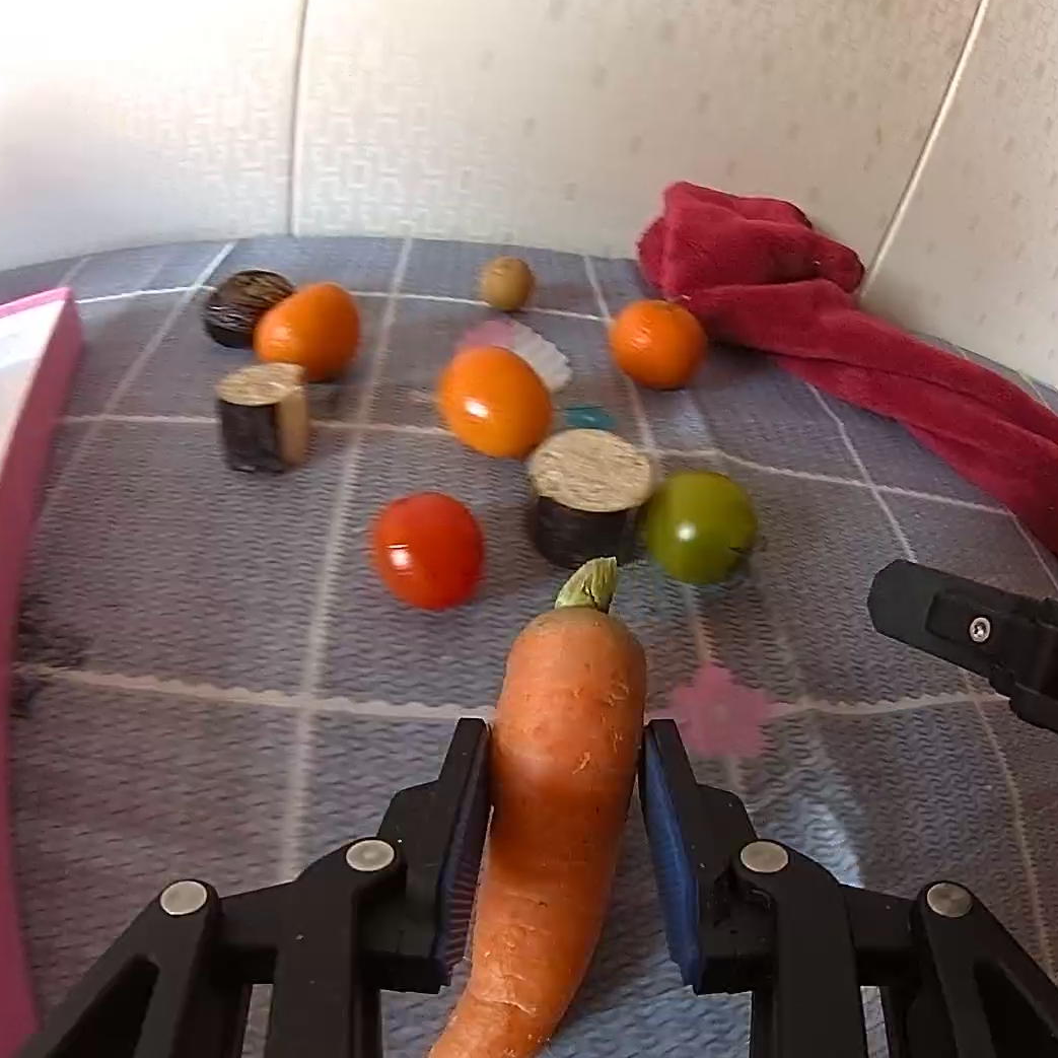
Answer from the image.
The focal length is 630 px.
**Question:** If a depth cutoff kept only the closer of the tangerine at (657, 343) and the orange carrot, would the tangerine at (657, 343) be kept?
[1] no
[2] yes
**Answer:** [1]

**Question:** If the column index for the red tomato at (429, 551) were accidentally copied from the green tomato at (701, 527), would it be too small or too large, with columns numbered left to right?
[1] too small
[2] too large
**Answer:** [2]

**Question:** Which side of the green tomato at (701, 527), right or left from the camera's view, can a gripper come in from sideways with no risk of bumping the red tomato at (429, 551)?
[1] right
[2] left
**Answer:** [1]

